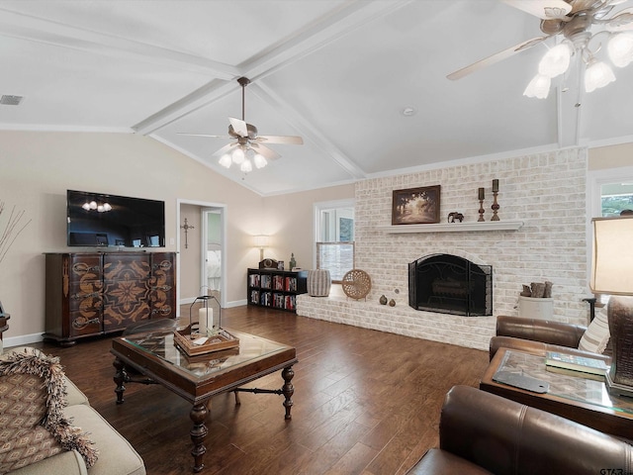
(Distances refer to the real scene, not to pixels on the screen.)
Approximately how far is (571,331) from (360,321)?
2906 millimetres

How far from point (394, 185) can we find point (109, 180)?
14.5 ft

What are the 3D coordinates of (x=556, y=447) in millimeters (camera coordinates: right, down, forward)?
(773, 677, 992)

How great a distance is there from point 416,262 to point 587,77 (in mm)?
3185

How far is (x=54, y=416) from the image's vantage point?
0.96 metres

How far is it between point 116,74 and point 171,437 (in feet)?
10.9

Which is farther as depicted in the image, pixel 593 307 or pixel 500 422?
pixel 593 307

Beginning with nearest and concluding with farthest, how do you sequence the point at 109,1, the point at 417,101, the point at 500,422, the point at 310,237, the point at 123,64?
the point at 500,422 → the point at 109,1 → the point at 123,64 → the point at 417,101 → the point at 310,237

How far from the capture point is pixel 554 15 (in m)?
1.57

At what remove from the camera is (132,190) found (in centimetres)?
488

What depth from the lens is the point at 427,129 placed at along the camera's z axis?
12.8 feet

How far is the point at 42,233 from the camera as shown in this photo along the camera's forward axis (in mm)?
4051

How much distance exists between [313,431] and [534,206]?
3719 mm

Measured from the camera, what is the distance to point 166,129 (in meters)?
4.87

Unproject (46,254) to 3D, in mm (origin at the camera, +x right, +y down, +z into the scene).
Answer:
(-3509, 225, 4008)

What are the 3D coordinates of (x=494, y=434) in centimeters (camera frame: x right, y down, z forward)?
(64, 71, 110)

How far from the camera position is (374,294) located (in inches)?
203

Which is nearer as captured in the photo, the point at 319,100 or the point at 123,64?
the point at 123,64

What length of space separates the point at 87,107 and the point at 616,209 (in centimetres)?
643

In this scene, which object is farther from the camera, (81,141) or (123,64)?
(81,141)

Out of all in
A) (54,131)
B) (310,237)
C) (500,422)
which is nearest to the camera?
(500,422)

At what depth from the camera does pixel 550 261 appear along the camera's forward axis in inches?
148

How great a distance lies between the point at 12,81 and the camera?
9.64 feet
